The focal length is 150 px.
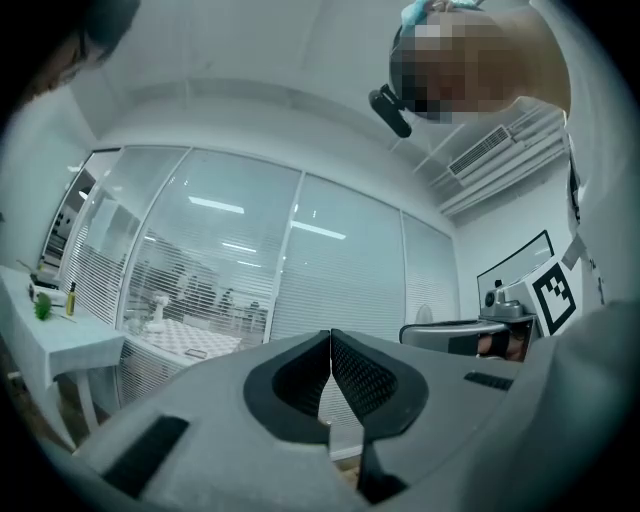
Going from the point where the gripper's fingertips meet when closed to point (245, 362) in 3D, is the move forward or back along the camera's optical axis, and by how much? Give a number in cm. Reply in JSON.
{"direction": "back", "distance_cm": 4.8}

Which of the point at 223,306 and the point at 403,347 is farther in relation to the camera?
the point at 223,306

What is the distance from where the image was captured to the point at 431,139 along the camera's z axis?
4.549ft

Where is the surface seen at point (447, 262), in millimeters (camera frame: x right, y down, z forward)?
(1587, 71, 1596)

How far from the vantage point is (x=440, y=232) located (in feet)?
5.633

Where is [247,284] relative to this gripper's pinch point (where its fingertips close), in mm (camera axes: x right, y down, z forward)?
(-467, 117, 756)

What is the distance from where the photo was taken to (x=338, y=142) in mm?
1499

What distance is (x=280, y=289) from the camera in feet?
3.047

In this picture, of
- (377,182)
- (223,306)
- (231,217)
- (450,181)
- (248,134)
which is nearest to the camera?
(223,306)

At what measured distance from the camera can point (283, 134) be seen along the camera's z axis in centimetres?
126.9

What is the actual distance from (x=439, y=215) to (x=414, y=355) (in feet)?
8.192

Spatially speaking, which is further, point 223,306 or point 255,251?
point 255,251

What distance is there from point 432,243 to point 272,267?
1774 millimetres

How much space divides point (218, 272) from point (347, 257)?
89.6 cm

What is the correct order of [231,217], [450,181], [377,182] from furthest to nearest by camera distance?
1. [450,181]
2. [377,182]
3. [231,217]

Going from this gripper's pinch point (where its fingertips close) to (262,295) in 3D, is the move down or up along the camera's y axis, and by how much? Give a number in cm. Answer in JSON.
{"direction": "down", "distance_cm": 18.5}

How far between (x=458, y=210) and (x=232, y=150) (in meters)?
2.858

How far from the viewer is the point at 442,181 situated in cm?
181.2

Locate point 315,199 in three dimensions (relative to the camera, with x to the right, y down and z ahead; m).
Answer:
(-0.056, -0.473, 1.196)

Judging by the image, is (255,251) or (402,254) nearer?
(255,251)

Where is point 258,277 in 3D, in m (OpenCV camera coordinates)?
(-0.399, 0.129, 0.899)

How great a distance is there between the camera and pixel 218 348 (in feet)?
2.314

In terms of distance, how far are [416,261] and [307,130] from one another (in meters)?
1.847

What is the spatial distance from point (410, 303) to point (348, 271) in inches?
26.83

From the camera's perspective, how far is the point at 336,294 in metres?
1.040

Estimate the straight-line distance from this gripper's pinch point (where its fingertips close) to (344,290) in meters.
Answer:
0.987

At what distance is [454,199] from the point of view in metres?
1.608
